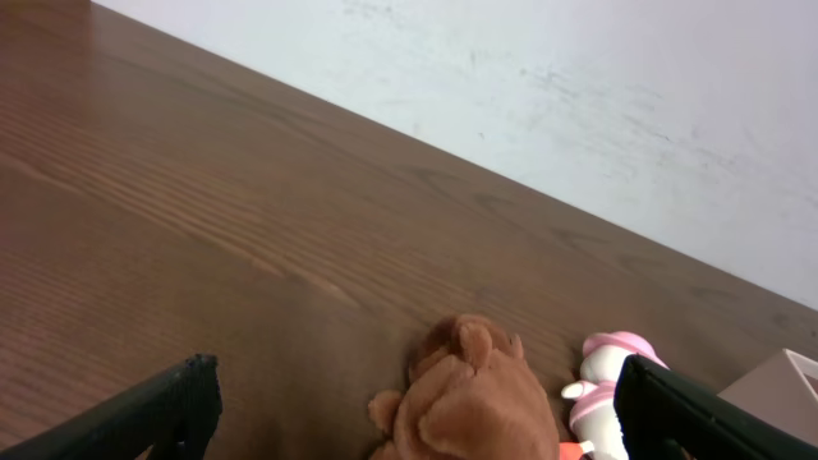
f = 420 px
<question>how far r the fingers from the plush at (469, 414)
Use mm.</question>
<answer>About 101 mm.</answer>
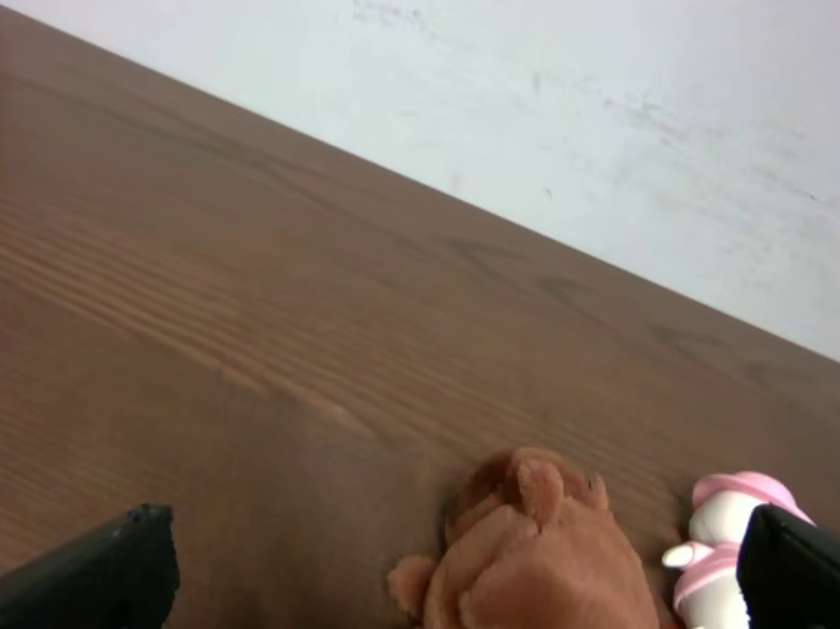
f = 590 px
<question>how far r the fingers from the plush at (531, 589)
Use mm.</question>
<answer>About 101 mm.</answer>
